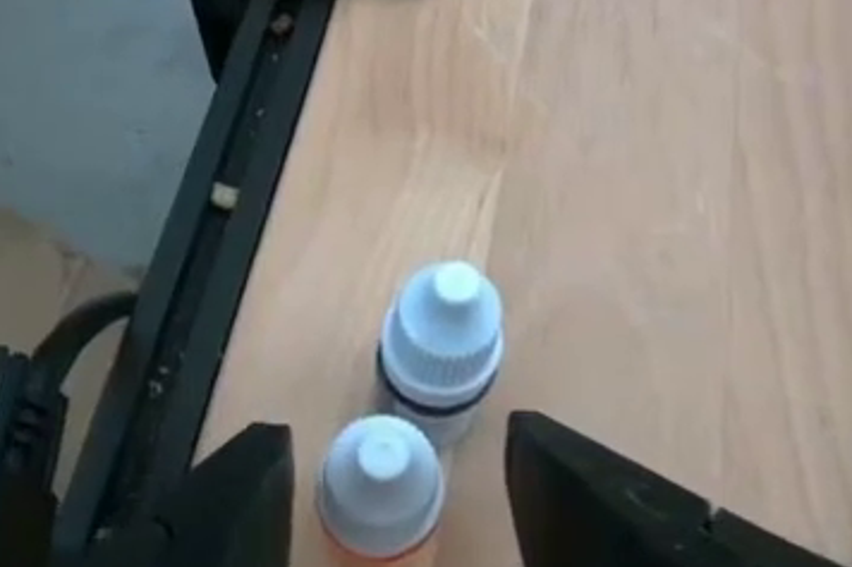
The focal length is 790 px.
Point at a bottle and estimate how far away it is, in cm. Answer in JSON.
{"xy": [443, 328], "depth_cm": 10.0}
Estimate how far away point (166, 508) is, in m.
0.076
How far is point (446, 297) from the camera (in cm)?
9.8
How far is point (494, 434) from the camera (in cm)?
13.6
